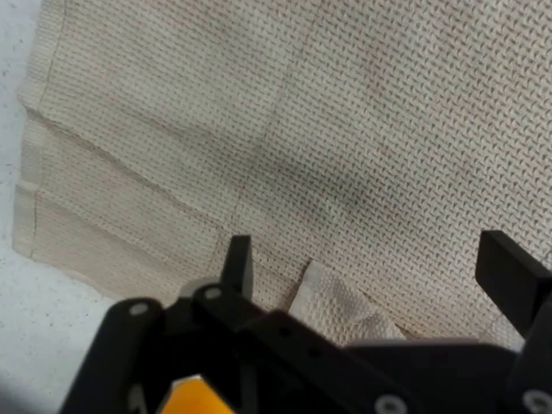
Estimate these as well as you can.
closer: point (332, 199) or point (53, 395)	point (332, 199)
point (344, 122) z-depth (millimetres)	238
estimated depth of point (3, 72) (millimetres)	287
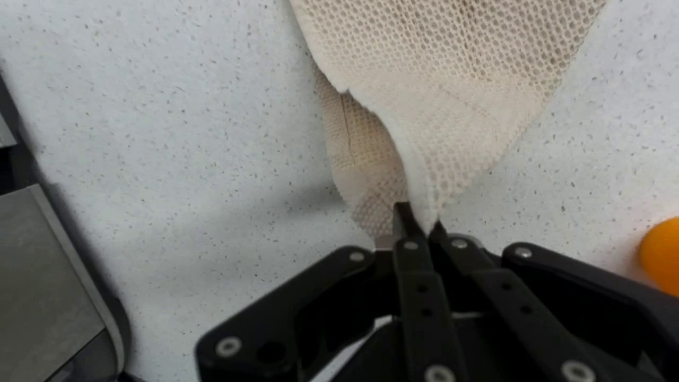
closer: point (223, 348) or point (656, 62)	point (223, 348)
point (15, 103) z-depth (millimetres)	297
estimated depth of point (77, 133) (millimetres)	302
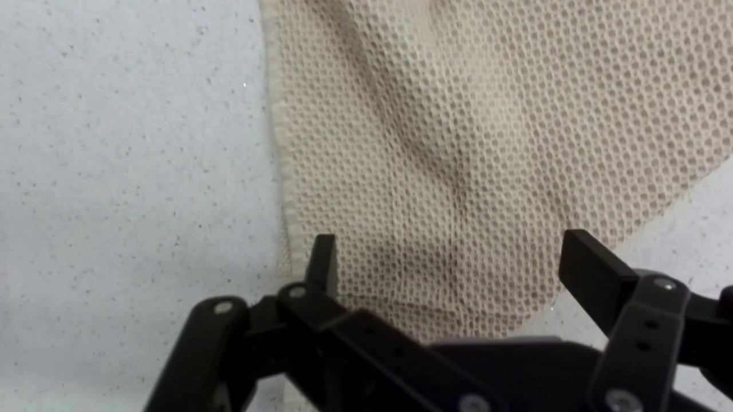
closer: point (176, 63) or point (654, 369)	point (654, 369)
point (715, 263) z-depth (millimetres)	222
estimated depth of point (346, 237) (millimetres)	250
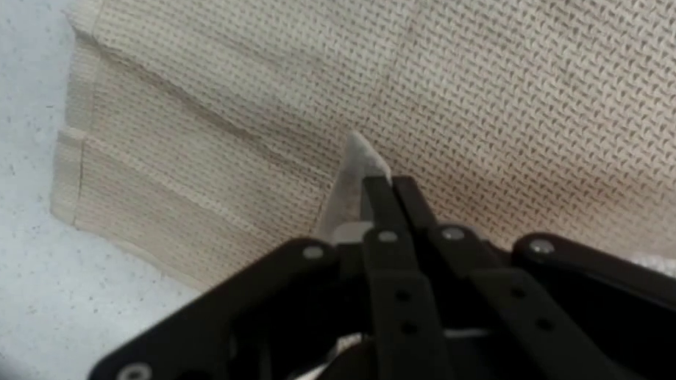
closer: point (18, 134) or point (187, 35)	point (187, 35)
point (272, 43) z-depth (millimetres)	249
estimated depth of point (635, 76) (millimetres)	221
